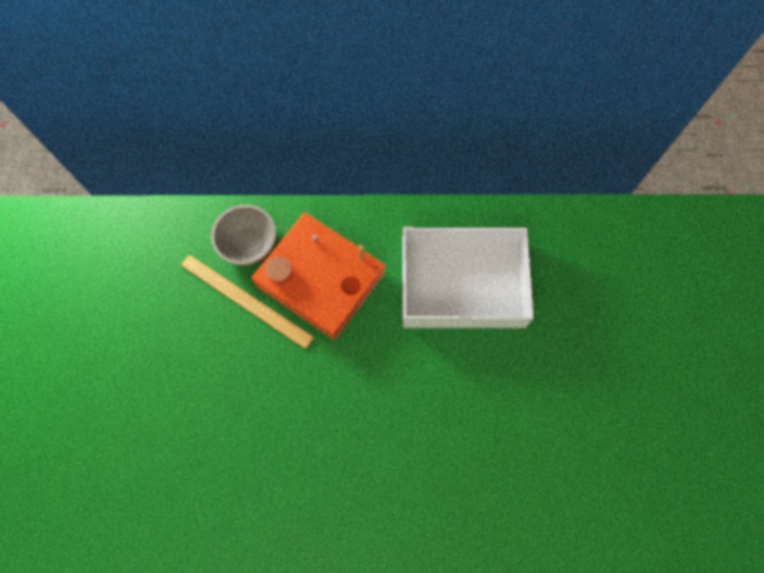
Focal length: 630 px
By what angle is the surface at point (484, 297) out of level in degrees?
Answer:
0°
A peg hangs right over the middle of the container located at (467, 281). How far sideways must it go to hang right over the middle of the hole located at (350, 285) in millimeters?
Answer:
181 mm
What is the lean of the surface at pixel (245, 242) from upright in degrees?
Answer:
90°
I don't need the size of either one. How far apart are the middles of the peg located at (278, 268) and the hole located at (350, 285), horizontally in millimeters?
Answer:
113 mm
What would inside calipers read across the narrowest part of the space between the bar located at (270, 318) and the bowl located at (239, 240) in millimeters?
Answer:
31 mm
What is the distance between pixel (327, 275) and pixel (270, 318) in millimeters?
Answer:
115 mm
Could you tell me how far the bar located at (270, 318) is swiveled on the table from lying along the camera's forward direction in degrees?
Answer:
56°
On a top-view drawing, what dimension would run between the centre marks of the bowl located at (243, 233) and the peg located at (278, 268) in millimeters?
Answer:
92 mm
